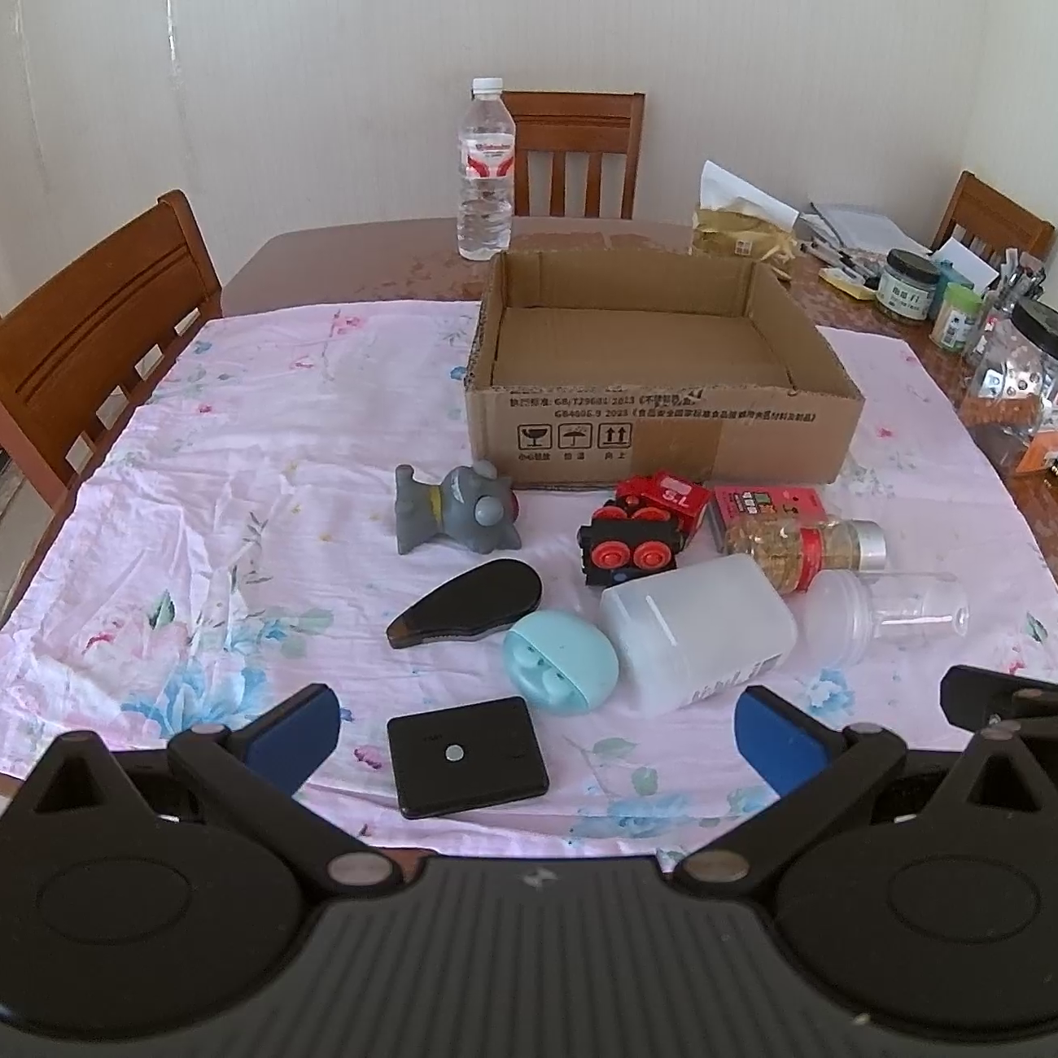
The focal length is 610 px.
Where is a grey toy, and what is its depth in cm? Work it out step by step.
Location: (470, 509)
Edge pixels: (395, 511), (517, 505)
Apparent size = √((517 - 395)² + (511 - 505)²) = 122 px
Actual size ≈ 7.0 cm
Depth = focal length · actual size / apparent size = 610 · 7.0 / 122 = 35.0 cm
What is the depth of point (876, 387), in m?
0.50
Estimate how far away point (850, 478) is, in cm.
40.3
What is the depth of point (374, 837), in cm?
23.9
